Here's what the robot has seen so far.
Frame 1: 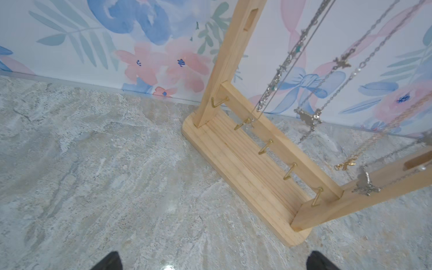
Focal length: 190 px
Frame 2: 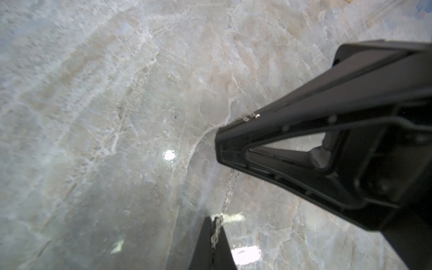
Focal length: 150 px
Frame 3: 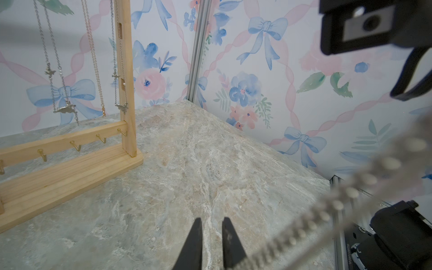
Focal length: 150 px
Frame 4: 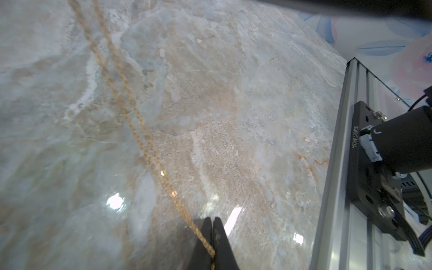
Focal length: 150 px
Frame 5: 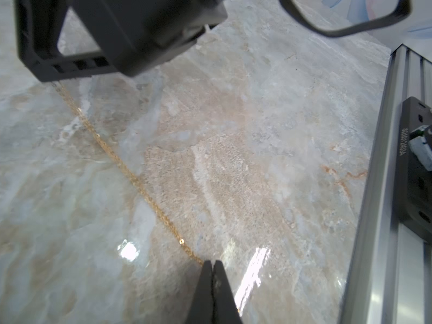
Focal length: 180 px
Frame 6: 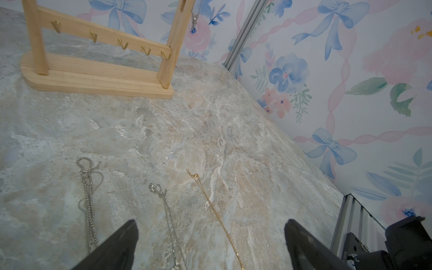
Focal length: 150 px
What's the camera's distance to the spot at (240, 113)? Depth: 526 mm.
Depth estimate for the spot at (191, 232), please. It's roughly 208 mm from the lens.
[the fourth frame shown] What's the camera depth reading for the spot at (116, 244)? Close to 80 mm.
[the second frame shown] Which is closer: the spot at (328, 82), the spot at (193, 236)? The spot at (328, 82) is nearer the lens.
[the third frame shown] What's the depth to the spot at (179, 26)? Somewhere near 608 mm.
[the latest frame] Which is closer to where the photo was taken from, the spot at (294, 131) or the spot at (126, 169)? The spot at (126, 169) is closer.
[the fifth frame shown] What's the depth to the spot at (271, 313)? The camera is 99 mm from the spot at (271, 313).
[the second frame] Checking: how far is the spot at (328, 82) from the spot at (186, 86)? Around 88 mm.
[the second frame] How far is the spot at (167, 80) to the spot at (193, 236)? About 101 mm.
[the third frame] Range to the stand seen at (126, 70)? It's about 283 mm away.
